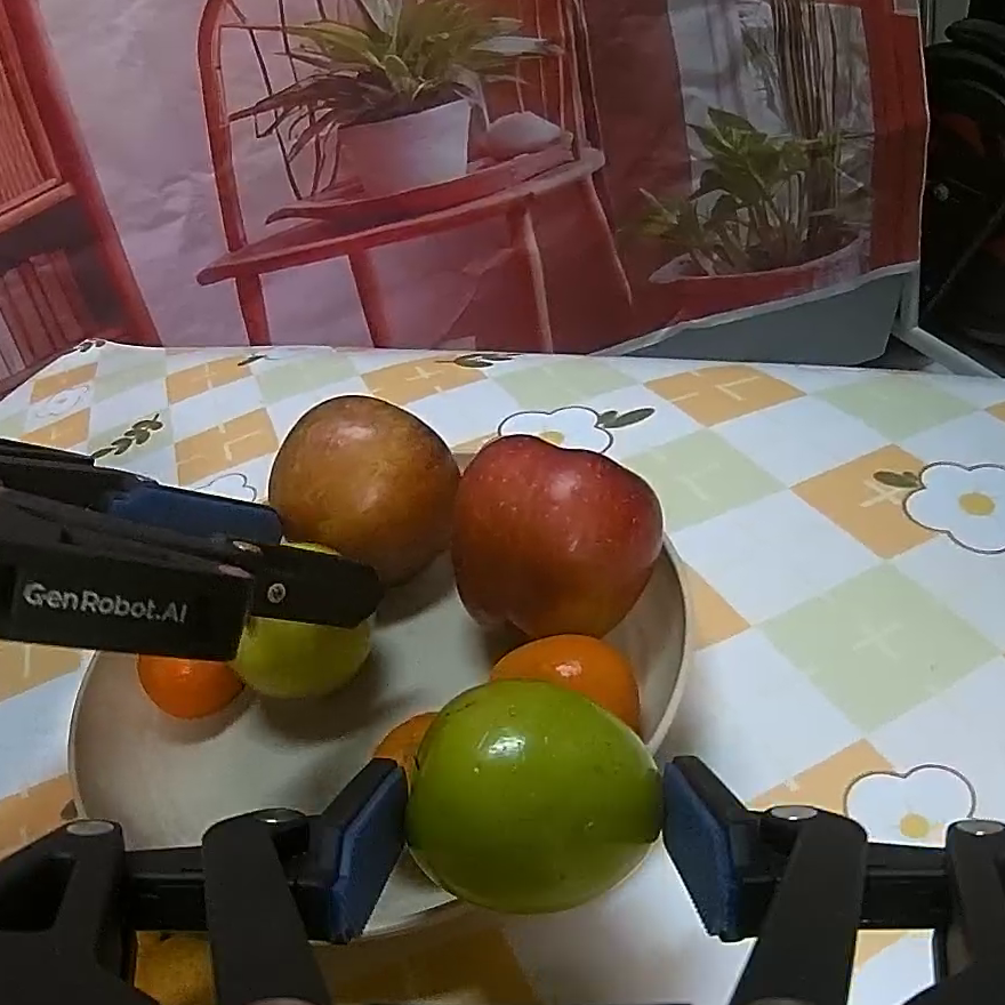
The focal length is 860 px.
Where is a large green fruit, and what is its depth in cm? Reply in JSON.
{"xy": [535, 795], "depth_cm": 12.6}
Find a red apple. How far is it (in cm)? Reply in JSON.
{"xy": [556, 532], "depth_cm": 22.4}
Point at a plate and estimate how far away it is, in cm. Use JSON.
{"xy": [677, 629], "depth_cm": 23.0}
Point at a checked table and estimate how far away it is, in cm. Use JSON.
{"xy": [991, 612], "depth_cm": 24.3}
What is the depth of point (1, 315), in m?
0.725
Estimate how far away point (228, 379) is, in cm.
48.9
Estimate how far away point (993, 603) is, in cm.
24.6
